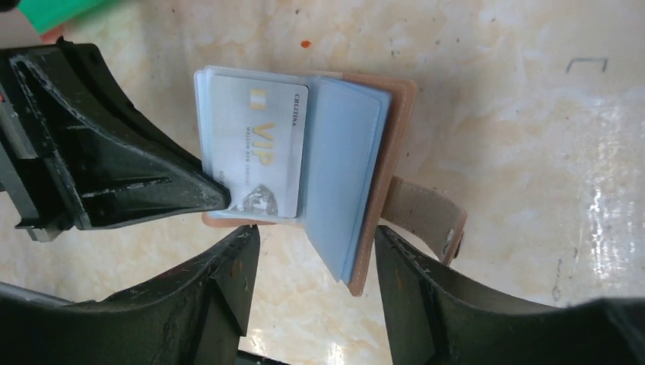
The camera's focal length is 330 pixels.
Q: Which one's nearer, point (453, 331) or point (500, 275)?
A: point (453, 331)
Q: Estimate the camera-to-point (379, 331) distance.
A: 0.222 m
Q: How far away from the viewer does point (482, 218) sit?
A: 0.180 m
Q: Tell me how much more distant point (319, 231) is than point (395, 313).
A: 0.086 m
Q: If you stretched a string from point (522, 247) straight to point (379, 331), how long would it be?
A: 0.106 m
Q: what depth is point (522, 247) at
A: 0.173 m
